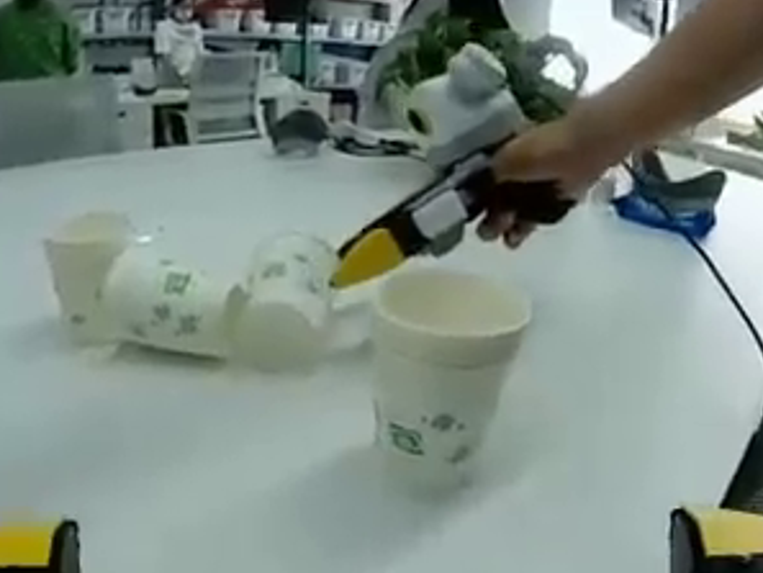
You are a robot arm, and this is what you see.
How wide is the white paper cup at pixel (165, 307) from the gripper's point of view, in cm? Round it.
6 cm or so.
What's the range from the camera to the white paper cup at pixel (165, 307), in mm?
331 mm, roughly.
